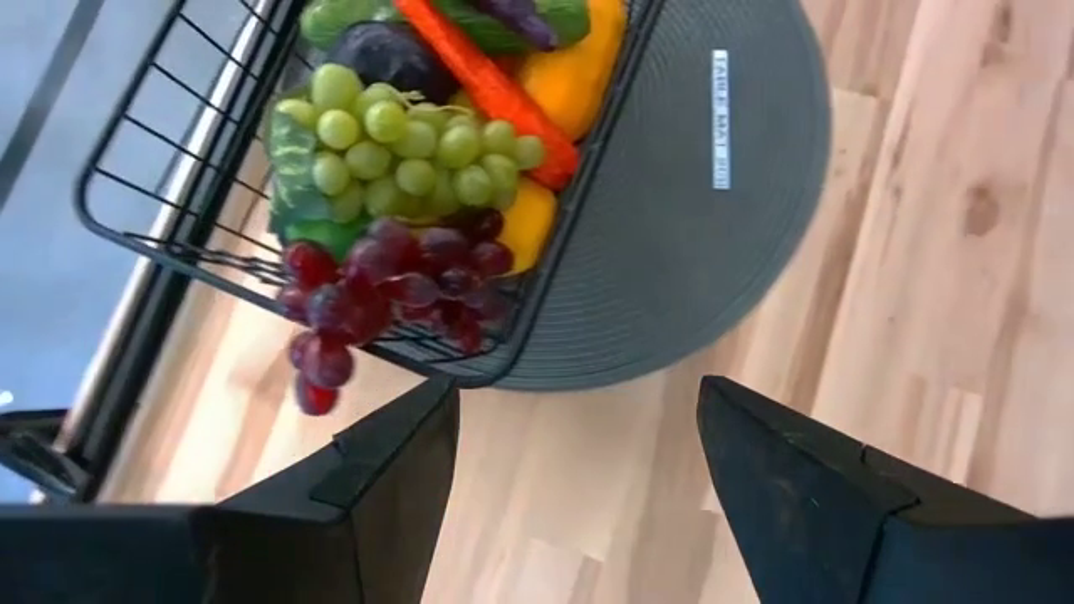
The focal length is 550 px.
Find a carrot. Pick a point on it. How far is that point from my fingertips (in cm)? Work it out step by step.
Where the fingertips would meet: at (591, 401), depth ≈ 11.0 cm
Carrot: at (487, 84), depth ≈ 29.2 cm
Ahead = object depth − fingertip depth = 29.2 − 11.0 = 18.2 cm
Right of the fingertips ≈ -3.9 cm
Down from the fingertips ≈ -13.9 cm
Straight-line distance = √(ahead² + right² + down²) = √(18.2² + (-3.9)² + (-13.9)²) = 23.2 cm
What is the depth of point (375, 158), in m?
0.245
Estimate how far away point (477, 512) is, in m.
0.325
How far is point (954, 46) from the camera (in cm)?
34.8
